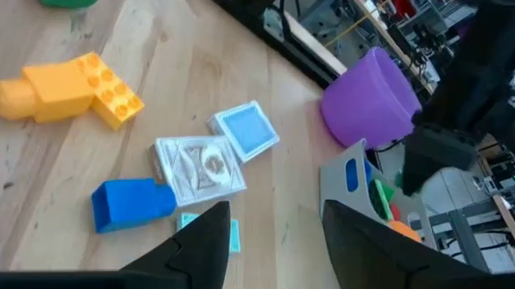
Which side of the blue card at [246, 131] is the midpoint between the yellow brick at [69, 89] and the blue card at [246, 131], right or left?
left
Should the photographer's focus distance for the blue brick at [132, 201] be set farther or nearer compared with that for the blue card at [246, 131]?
nearer
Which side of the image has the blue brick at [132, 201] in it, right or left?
left
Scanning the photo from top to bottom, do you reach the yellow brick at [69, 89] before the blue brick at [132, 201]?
yes
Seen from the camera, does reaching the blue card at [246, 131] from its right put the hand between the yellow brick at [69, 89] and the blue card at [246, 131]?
no
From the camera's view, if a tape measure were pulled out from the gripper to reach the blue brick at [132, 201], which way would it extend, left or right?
left
